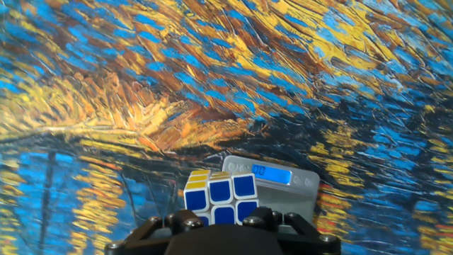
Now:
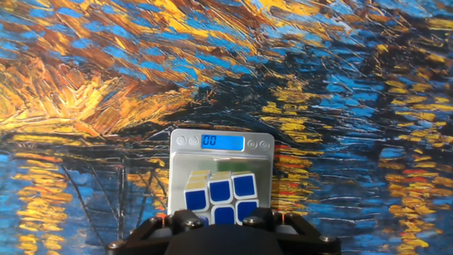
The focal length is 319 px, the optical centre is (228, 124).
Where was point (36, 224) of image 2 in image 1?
[88, 224]
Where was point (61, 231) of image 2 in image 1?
[110, 233]
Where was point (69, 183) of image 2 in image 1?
[124, 190]
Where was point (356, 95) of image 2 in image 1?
[399, 148]
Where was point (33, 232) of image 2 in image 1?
[85, 231]
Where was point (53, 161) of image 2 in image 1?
[113, 168]
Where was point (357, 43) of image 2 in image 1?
[406, 101]
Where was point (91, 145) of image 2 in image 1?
[150, 158]
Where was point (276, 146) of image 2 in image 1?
[320, 185]
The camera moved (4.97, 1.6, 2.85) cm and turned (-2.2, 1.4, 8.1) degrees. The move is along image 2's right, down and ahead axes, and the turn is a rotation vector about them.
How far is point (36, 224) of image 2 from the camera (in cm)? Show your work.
In image 1: (88, 224)
Lens distortion: small
Corrected for the turn = (88, 224) rotated by (2.2, -1.4, -8.1) degrees = (95, 231)
Disparity in x = 95 - 36 = 59 px
Pixels from centre = 95 - 228 = -133 px
Depth = (focal length * move right - pixels from centre * move ahead) / disparity = (319 * 4.97 - (-133) * 2.85) / 59 = (1585.43 - (-379.05)) / 59 = 1964.48 / 59 = 33.3 cm
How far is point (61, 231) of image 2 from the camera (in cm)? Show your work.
In image 1: (110, 233)
Lens distortion: small
Corrected for the turn = (110, 233) rotated by (2.2, -1.4, -8.1) degrees = (118, 236)
Disparity in x = 118 - 61 = 57 px
Pixels from centre = 118 - 228 = -110 px
Depth = (focal length * move right - pixels from centre * move ahead) / disparity = (319 * 4.97 - (-110) * 2.85) / 57 = (1585.43 - (-313.5)) / 57 = 1898.93 / 57 = 33.3 cm
